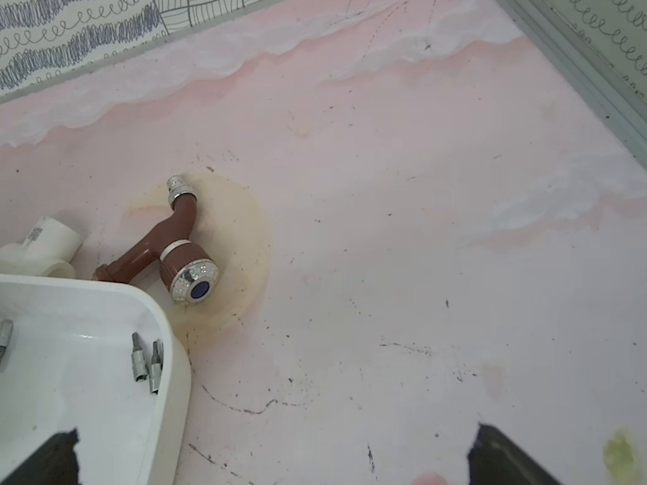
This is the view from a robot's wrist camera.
Query: If the gripper moves 400 millimetres in the direction it points, is it still short of the brown tap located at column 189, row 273, or not? Answer in JSON.
Result: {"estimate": false}
Query: Is the closest approach of the TCP's axis to the brown tap within 40 millimetres? Answer in JSON.
Result: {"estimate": false}
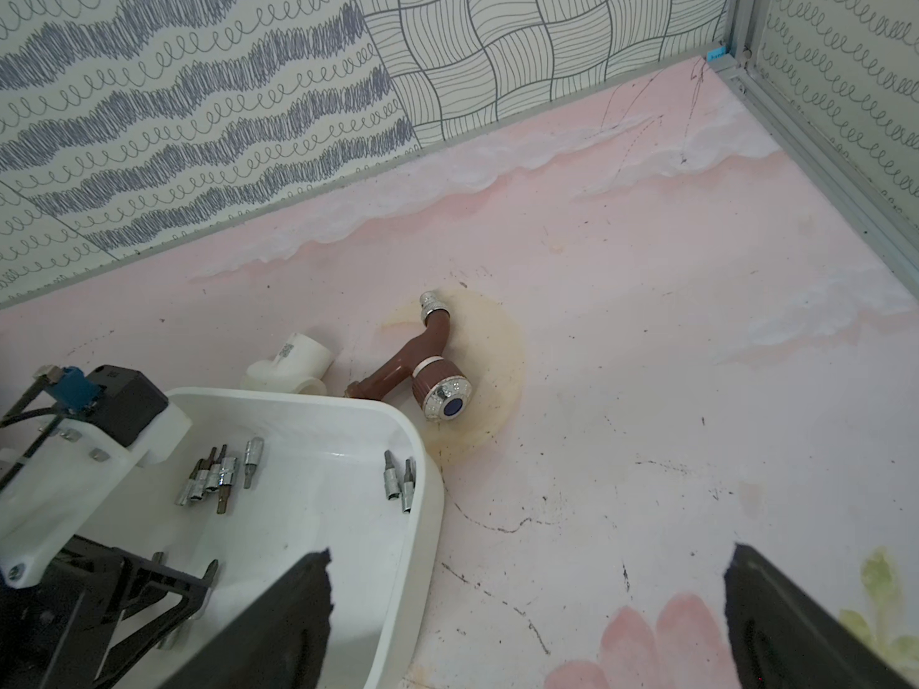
Query: If the gripper moves 300 millimetres in the direction it points, is it still short of the brown tap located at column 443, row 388, or not? Answer in JSON.
Result: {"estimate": false}
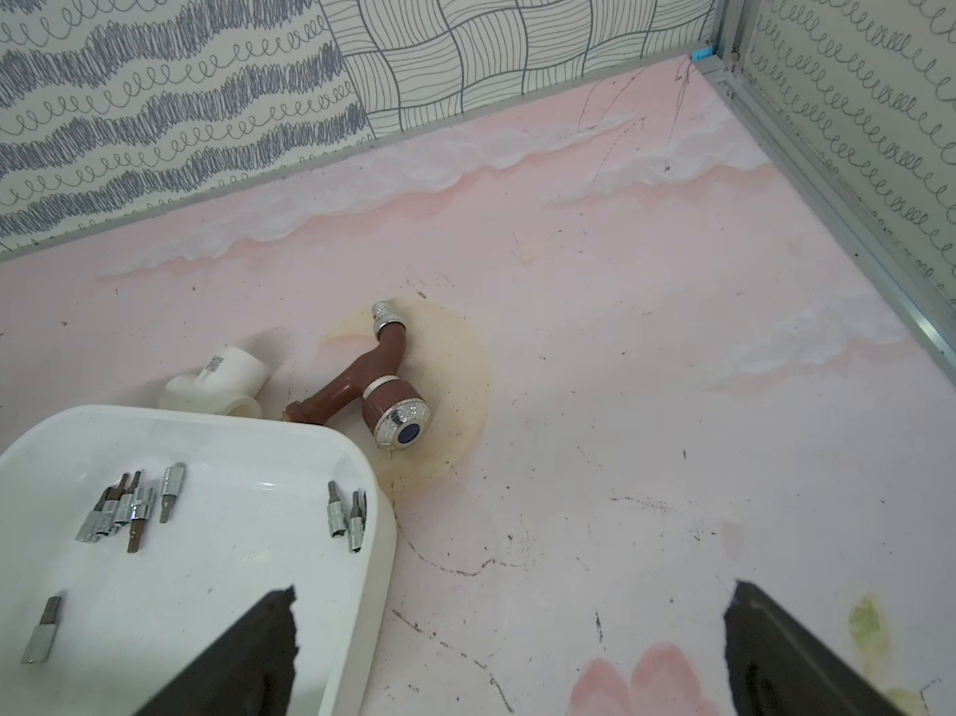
Query: If the gripper moves 86 millimetres in the direction it points, is it still short of the brown tap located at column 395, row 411, or not? Answer in JSON.
Result: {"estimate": true}
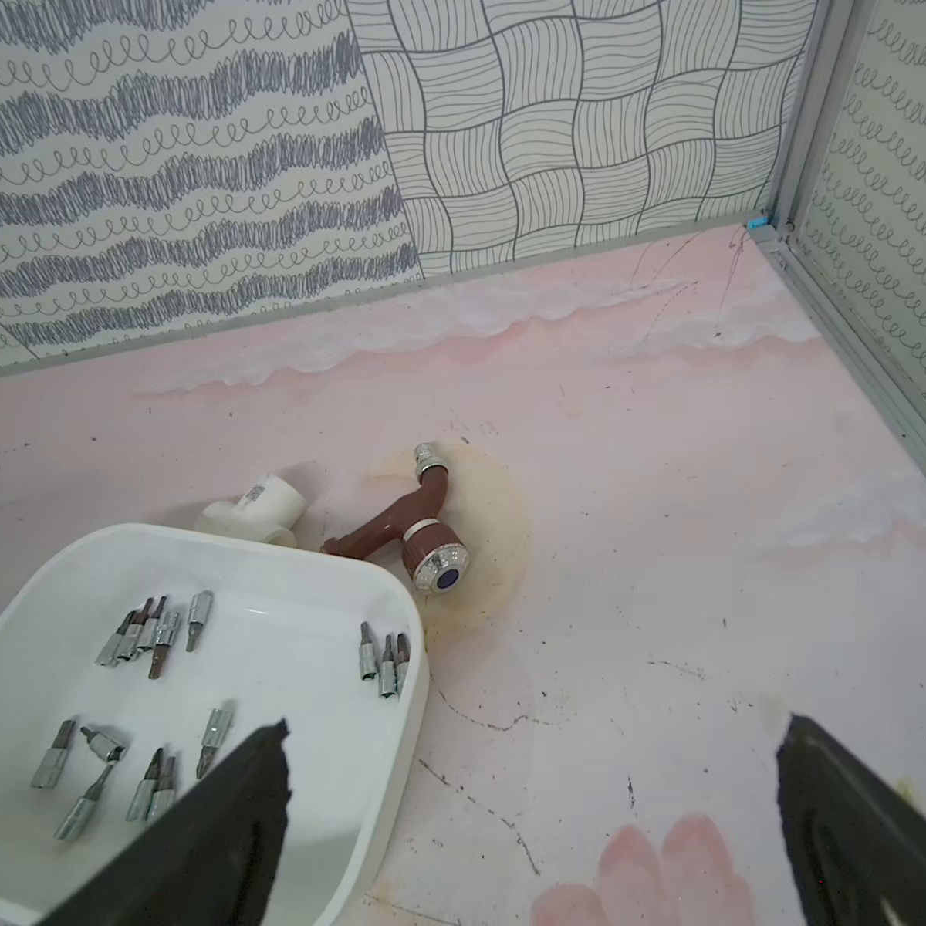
Query: If the gripper moves 100 millimetres in the direction it points, is it still short of the brown tap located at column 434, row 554, or not? Answer in JSON.
Result: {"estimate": true}
